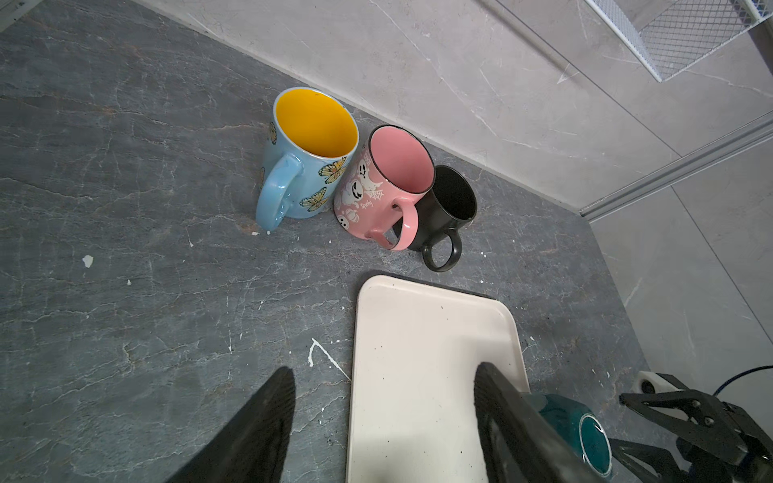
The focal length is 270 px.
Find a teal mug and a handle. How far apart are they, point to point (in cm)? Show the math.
Teal mug: pixel (312, 141), depth: about 31.9 cm
Handle: pixel (272, 208), depth: about 24.0 cm
Offset across the image: about 8.0 cm
Depth offset = 31.9 - 24.0 = 7.9 cm
Distance = sqrt(offset across the image^2 + depth offset^2) = sqrt(8.0^2 + 7.9^2) = 11.2 cm
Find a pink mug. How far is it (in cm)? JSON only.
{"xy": [387, 203], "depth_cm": 29.3}
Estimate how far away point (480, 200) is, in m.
0.55
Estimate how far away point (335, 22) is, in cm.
40.7
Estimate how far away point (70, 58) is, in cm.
28.8
